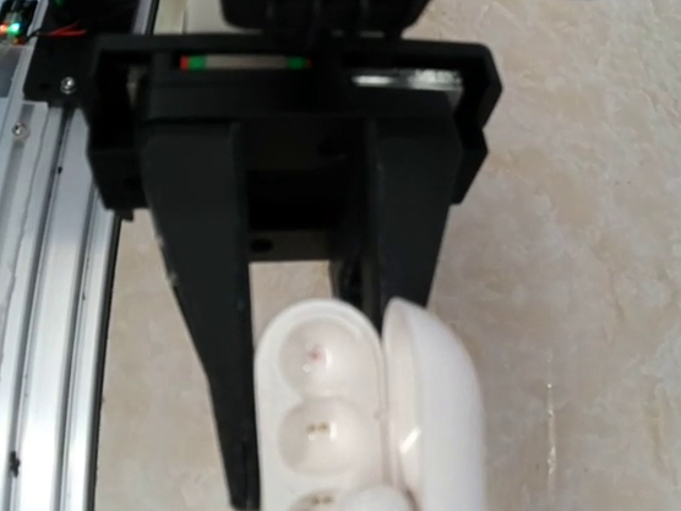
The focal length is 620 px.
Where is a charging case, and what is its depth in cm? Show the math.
Location: (359, 412)
Endpoints: (257, 419), (483, 419)
Span in pixels = 483 - 257 = 226 px
Actual span ~ 4.0 cm
Distance = focal length * actual span / span in pixels = 620 * 4.0 / 226 = 11.0 cm
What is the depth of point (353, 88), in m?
0.135
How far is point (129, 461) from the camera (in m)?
0.337
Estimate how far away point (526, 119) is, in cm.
50.3
